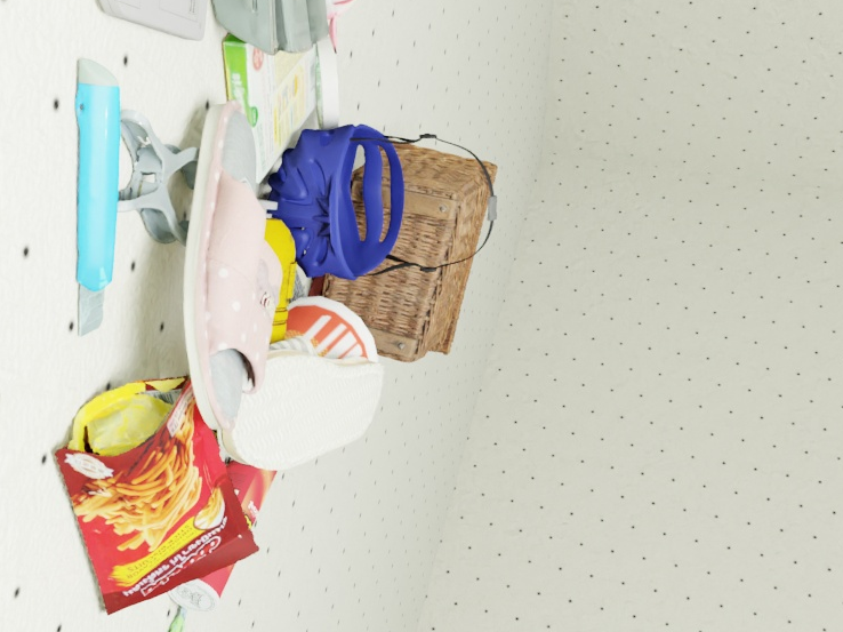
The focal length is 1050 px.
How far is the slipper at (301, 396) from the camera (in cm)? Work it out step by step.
Opposite edges: (238, 407), (379, 406)
Real size across the line of sight ≈ 12.7 cm
Size in pixels = √((379 - 238)² + (407 - 406)²) = 141 px
Depth = focal length × real size / size in pixels = 1050 × 12.7 / 141 = 94.6 cm
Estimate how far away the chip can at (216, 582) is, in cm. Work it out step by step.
Opposite edges: (251, 465), (185, 611)
Real size across the line of sight ≈ 16.0 cm
Size in pixels = √((251 - 185)² + (611 - 465)²) = 160 px
Depth = focal length × real size / size in pixels = 1050 × 16.0 / 160 = 105.0 cm
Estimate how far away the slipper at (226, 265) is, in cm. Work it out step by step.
Opposite edges: (239, 108), (220, 430)
Real size across the line of sight ≈ 24.6 cm
Size in pixels = √((239 - 220)² + (430 - 108)²) = 323 px
Depth = focal length × real size / size in pixels = 1050 × 24.6 / 323 = 80.0 cm
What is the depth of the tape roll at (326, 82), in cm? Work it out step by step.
Opposite edges: (328, 35), (329, 129)
Real size across the line of sight ≈ 9.5 cm
Size in pixels = √((329 - 328)² + (129 - 35)²) = 94 px
Depth = focal length × real size / size in pixels = 1050 × 9.5 / 94 = 106.1 cm
